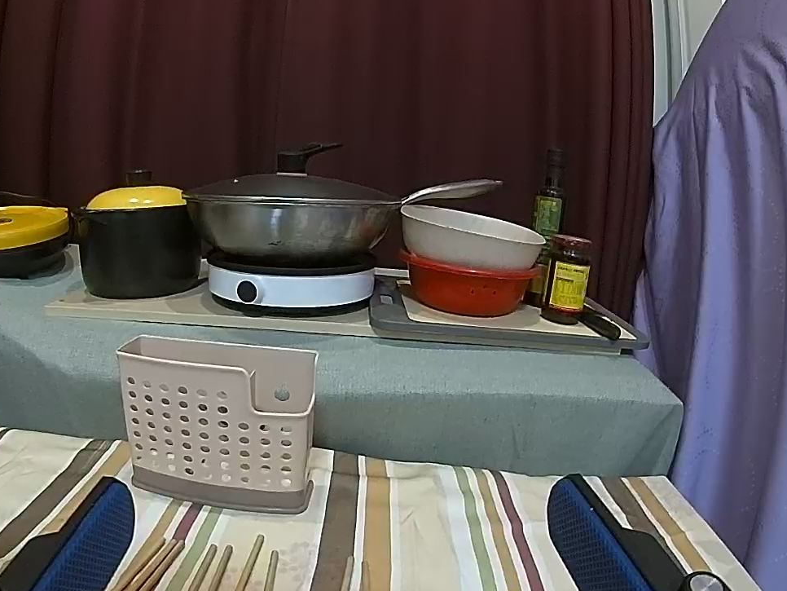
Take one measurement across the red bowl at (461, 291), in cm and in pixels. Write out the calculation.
Real span ≈ 17.1 cm
Edges: (410, 280), (524, 294)
Span in pixels = √((524 - 410)² + (294 - 280)²) = 115 px
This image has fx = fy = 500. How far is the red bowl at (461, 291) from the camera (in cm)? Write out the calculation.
Depth = focal length · real span / span in pixels = 500 · 17.1 / 115 = 74.3 cm
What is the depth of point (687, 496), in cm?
56.5
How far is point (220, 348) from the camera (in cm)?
47.9
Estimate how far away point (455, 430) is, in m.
0.598
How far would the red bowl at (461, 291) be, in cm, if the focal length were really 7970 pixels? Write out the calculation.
Depth = focal length · real span / span in pixels = 7970 · 17.1 / 115 = 1185.1 cm
